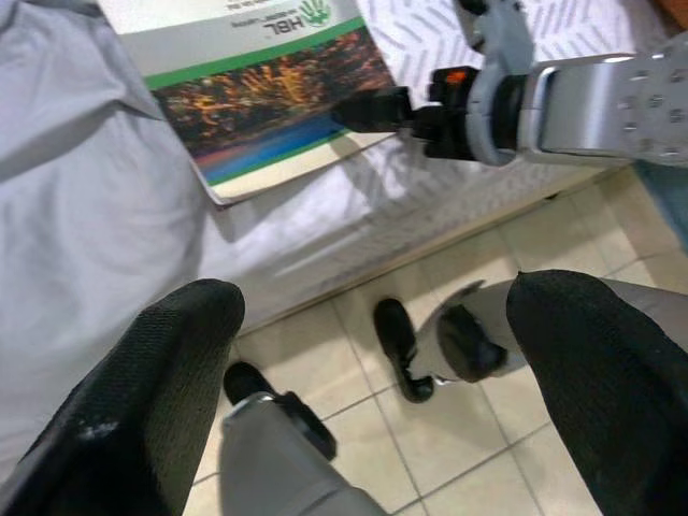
Guess how far the surface at [162, 328] is from the lens. Tell me briefly. Answer: Close to 7.2 cm.
what depth is the surface at [529, 154] at
Tell me briefly. Answer: About 25.5 cm from the camera.
Measure how far the surface at [333, 141] and the surface at [337, 24] are from each other. Tell me briefly. Answer: roughly 10.5 cm
Please report the distance between the lens and the surface at [337, 24]. Answer in a sentence. Answer: I'd estimate 36.9 cm.
the surface at [333, 141] or the surface at [40, 44] nearer to camera
Tell me briefly. Answer: The surface at [40, 44].
Would you say the surface at [445, 157] sits under 20 cm away from the camera? Reply YES or NO. Answer: NO.
I need to know: is the surface at [71, 288] over 41 cm from the camera? Reply YES or NO. Answer: NO.
